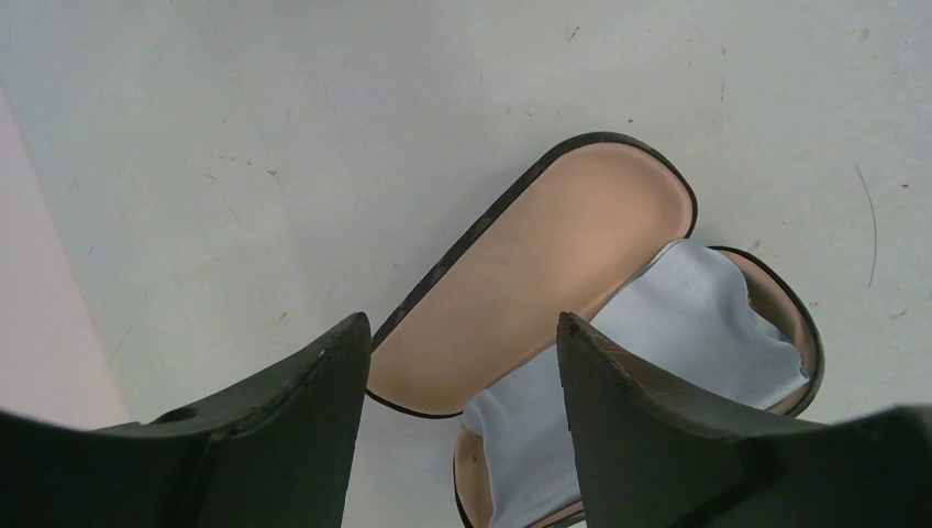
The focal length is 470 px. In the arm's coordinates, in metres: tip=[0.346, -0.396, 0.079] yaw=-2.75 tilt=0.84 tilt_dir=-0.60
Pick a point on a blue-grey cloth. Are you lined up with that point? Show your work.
Blue-grey cloth: at (677, 316)
Going straight down, the gripper lands at: (512, 295)
Gap right in the image ≈ 0.056 m
Gap up in the image ≈ -0.007 m
Image right, in the arm's axes = (cos(yaw), sin(yaw)) = (cos(-2.75), sin(-2.75)) = (-0.924, -0.382)
Image up, in the arm's axes = (-sin(yaw), cos(yaw)) = (0.382, -0.924)
Move = gap right × image right + gap up × image up = 0.056 × (-0.924, -0.382) + (-0.007) × (0.382, -0.924) = (-0.054, -0.015) m
New position = tip + move = (0.346, -0.396) + (-0.054, -0.015) = (0.292, -0.411) m
Distance to move = √((-0.054)² + (-0.015)²) = 0.056 m
Lined up (within 0.02 m)? 0.056 ≥ 0.02, so no
